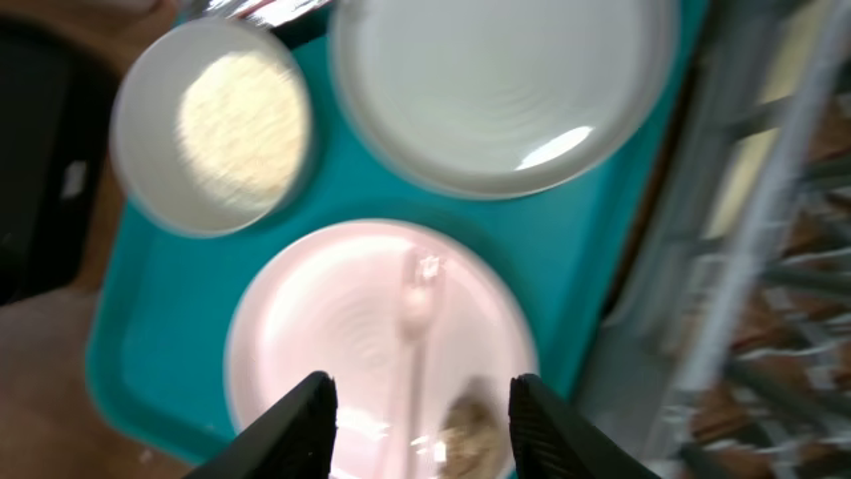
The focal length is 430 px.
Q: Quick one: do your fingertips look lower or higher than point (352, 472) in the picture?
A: higher
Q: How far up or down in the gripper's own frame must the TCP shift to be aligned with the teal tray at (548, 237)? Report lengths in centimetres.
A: 3.4 down
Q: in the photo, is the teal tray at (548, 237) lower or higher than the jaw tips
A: higher
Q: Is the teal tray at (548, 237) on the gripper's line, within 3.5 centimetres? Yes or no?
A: no
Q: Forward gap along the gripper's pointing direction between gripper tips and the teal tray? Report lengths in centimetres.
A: 16.0
